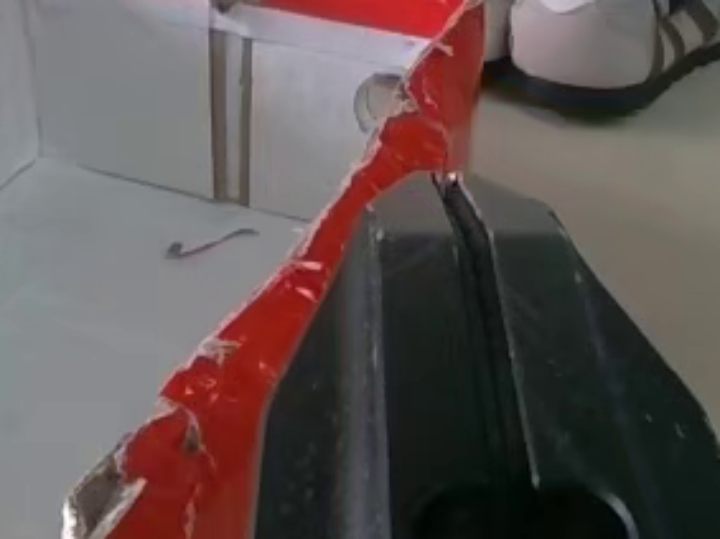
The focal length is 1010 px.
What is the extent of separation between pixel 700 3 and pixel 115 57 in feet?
0.718

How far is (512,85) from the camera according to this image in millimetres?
370

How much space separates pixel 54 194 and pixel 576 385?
0.254 m

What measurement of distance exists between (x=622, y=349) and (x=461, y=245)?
0.048 ft

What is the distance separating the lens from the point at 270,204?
11.48 inches

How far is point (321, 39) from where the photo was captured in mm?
262

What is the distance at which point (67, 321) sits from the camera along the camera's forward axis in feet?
0.822

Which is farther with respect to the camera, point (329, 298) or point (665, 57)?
point (665, 57)

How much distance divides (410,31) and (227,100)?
0.058 meters

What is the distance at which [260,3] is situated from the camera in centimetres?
26.3

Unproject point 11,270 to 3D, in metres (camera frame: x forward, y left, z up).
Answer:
(0.266, 0.093, 0.000)

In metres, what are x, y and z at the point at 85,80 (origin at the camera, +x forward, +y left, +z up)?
(0.291, 0.082, 0.056)

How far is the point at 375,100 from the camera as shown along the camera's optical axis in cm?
26.6

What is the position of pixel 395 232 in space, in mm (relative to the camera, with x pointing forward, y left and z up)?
(79, -3, 3)

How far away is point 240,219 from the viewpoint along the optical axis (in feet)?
0.946

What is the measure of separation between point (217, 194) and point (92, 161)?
1.66 inches

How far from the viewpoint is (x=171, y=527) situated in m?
0.124

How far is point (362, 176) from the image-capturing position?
0.179 meters

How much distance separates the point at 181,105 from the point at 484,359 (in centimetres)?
23.3
